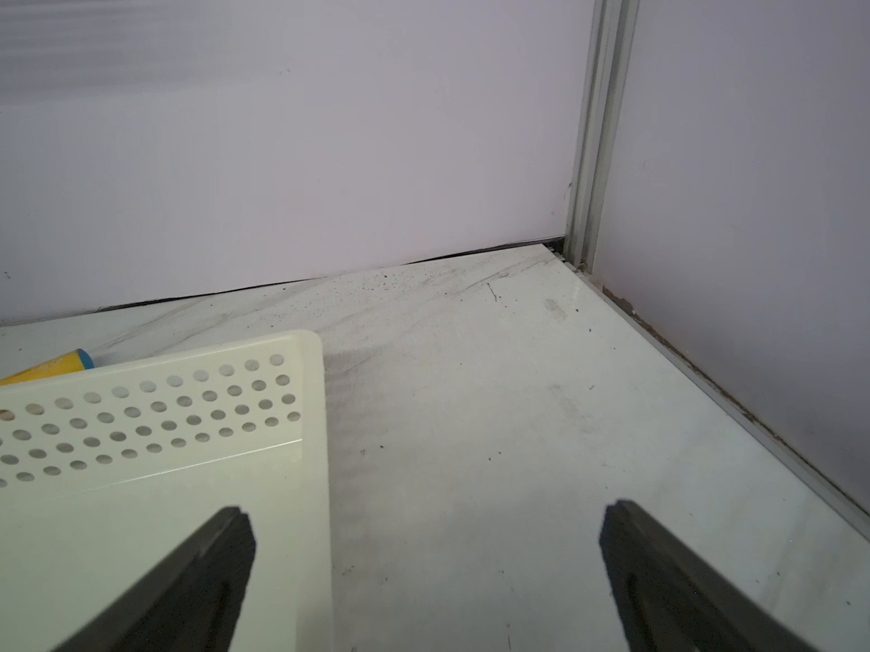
<question>For alignment with the white perforated basket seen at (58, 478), is a left correction of the hand required?</question>
<answer>Yes</answer>
<question>Estimate how much forward motion is left before the fingertips draw even with the white perforated basket. Tell me briefly.</question>
<answer>About 10.2 cm, forward only.</answer>
